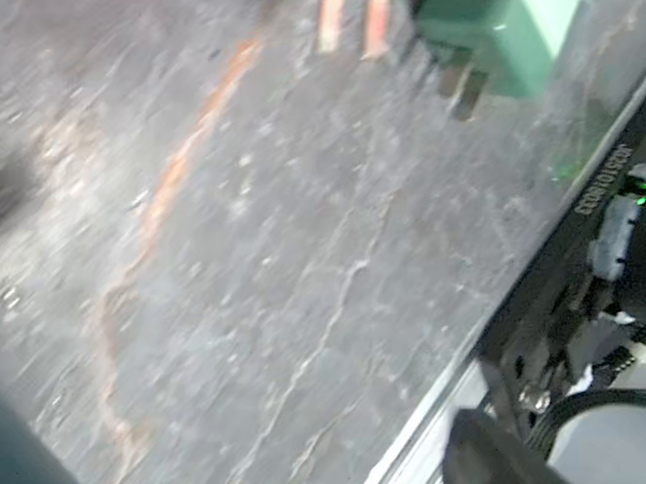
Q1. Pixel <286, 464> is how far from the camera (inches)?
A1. 8.8 in

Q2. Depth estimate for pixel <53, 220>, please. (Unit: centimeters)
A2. 13.1 cm

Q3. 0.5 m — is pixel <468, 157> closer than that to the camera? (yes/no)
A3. Yes

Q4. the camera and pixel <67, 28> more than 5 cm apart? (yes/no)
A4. Yes

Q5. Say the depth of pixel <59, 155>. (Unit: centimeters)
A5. 12.7 cm

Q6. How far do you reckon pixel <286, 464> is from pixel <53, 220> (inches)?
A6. 4.9 in

